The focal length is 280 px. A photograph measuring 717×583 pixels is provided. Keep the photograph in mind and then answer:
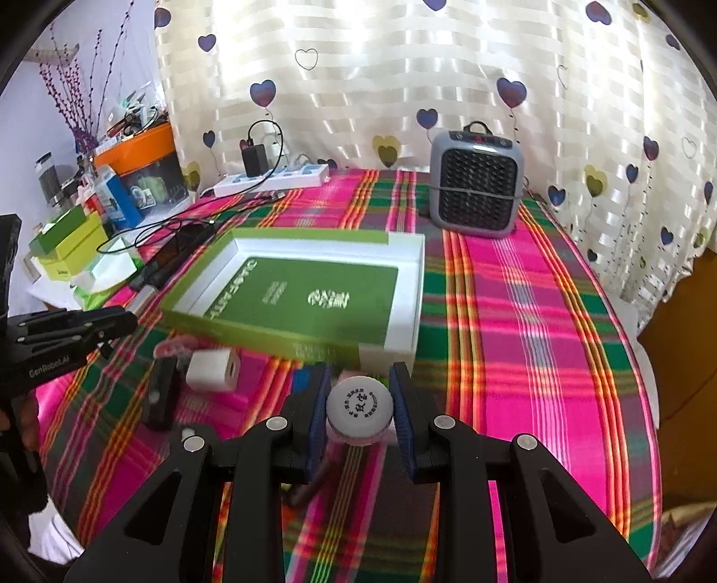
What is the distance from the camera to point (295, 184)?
490 mm

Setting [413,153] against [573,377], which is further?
[413,153]

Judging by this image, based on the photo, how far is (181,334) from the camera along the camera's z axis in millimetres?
241

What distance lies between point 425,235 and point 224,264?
256 millimetres

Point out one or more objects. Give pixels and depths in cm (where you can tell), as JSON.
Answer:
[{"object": "grey heater", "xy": [475, 197], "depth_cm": 29.2}, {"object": "black block", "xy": [161, 397], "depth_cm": 16.8}, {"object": "round white lidded jar", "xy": [360, 404], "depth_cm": 10.1}, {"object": "green box", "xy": [287, 332]}]

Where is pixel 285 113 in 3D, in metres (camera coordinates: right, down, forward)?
(-0.152, -0.400, 0.478)

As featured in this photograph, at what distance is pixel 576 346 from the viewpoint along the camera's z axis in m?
0.20

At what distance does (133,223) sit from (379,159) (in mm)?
612

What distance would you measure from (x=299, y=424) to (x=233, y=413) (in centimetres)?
14.0

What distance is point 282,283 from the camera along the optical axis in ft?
0.93

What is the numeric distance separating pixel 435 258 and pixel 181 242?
376mm

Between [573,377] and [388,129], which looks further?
[388,129]

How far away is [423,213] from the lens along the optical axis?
0.38 metres

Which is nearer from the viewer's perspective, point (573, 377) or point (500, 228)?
point (573, 377)

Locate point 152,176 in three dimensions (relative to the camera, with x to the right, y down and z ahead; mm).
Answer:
(-473, -288, 461)

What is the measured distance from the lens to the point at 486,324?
226 millimetres

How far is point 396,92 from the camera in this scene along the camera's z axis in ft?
1.36

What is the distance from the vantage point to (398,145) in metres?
0.50
